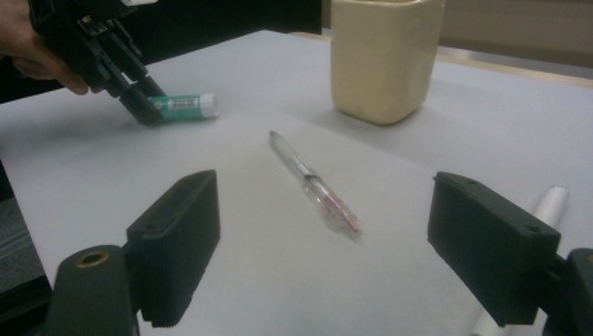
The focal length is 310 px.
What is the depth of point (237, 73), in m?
0.459
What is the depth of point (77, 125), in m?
0.354
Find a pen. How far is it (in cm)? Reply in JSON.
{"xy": [339, 214], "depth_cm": 21.3}
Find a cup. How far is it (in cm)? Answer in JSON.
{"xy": [386, 31], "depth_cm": 24.7}
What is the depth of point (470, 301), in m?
0.158
